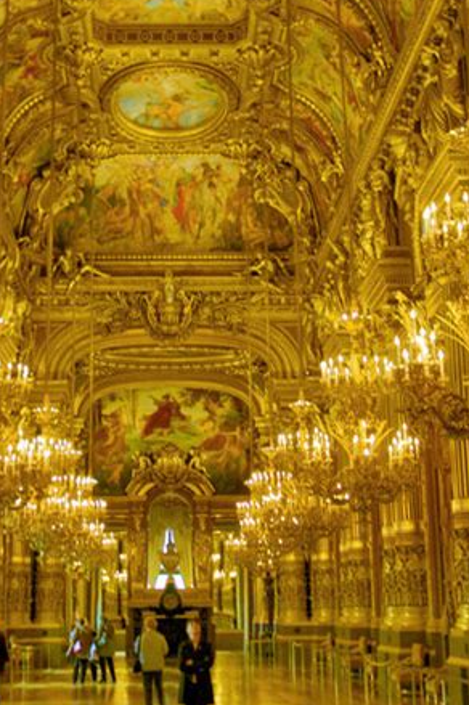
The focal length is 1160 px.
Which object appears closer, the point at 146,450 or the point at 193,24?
the point at 193,24

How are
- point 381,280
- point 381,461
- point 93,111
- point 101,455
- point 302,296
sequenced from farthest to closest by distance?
point 101,455 > point 302,296 > point 93,111 > point 381,280 > point 381,461

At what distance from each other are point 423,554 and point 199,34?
372 inches

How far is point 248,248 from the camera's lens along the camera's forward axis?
27.4 metres

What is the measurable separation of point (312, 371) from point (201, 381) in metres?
5.72

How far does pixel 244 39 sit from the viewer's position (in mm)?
19863

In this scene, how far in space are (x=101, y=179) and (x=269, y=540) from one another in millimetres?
9397

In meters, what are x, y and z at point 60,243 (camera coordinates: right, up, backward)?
(-4.09, 2.56, -27.02)

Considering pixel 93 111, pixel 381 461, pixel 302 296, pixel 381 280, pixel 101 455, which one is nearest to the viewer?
pixel 381 461

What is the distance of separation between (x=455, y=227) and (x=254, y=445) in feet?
90.2

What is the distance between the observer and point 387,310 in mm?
17597

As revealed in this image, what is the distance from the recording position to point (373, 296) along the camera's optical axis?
63.0 ft

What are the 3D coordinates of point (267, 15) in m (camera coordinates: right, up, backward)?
(0.55, 5.55, -18.83)

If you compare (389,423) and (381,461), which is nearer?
(381,461)

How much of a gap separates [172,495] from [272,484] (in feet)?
65.7

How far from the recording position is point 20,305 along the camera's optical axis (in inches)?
939

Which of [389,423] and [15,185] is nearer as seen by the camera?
[389,423]

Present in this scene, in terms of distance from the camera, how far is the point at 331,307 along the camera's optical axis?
2332 cm

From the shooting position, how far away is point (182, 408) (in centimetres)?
3764

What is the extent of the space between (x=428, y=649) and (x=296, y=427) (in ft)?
11.6

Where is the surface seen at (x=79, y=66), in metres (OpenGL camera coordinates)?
(-2.74, 5.06, -20.22)

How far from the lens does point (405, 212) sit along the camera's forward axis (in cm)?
1808

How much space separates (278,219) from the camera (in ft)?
88.2
